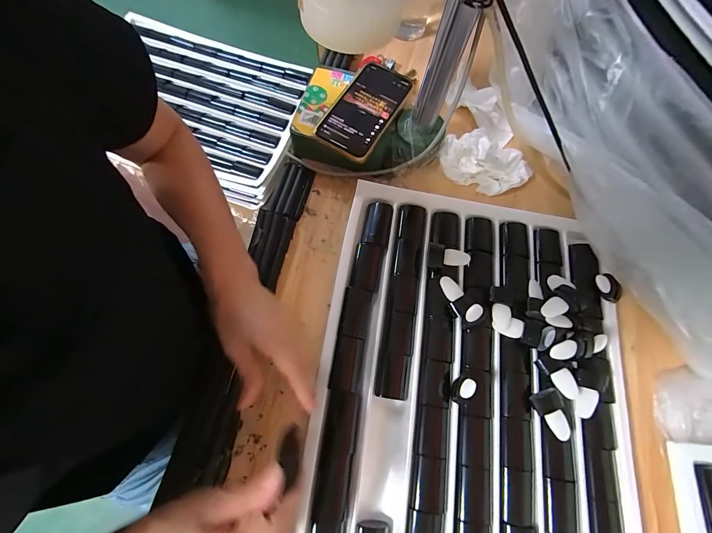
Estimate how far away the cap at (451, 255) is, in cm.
38.2
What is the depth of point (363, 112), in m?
0.41
